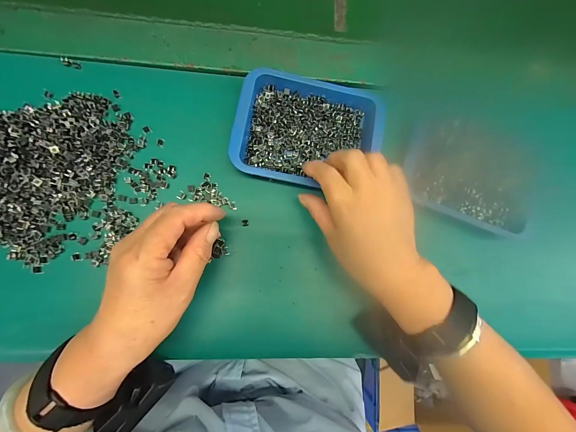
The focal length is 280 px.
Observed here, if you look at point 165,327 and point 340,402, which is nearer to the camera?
point 165,327

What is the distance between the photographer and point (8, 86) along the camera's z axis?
1.788 ft

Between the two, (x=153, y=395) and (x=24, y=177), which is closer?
(x=153, y=395)

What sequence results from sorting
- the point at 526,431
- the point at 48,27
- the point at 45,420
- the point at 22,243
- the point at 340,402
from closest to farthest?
the point at 45,420 → the point at 526,431 → the point at 22,243 → the point at 48,27 → the point at 340,402

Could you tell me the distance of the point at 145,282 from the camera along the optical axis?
0.186 meters

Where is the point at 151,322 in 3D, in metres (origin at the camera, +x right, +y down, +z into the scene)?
(-0.094, 0.073, 0.194)

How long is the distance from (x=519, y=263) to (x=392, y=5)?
84.0cm

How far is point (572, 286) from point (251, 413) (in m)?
0.574

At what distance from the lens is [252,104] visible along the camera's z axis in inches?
12.04

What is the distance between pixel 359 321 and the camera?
11.49 inches

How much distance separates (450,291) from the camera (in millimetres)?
244

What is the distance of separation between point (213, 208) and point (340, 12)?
30.5 centimetres

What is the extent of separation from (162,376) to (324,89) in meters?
0.324

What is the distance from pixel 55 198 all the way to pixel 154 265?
16.8 centimetres

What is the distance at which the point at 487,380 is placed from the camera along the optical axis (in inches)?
9.28

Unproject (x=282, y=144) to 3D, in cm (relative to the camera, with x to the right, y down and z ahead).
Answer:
(-0.6, -7.7, 30.8)

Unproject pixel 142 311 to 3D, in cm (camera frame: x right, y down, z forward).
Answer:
(-9.7, 6.4, 18.9)

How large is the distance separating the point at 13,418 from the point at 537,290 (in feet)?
2.436

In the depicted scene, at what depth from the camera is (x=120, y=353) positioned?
19.1 cm

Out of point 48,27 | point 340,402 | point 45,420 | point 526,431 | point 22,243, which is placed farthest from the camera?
point 340,402

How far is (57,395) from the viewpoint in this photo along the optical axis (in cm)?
19.3

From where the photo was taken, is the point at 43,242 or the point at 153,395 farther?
the point at 43,242

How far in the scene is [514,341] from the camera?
1.848 ft
